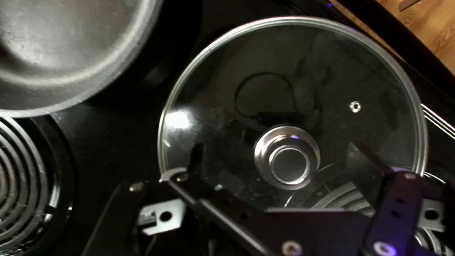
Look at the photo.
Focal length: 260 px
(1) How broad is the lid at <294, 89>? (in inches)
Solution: From the image, the width of the lid at <294, 89> is estimated at 10.3 inches.
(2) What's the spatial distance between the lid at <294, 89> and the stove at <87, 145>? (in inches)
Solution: A straight line from the lid at <294, 89> to the stove at <87, 145> would be 9.4 inches long.
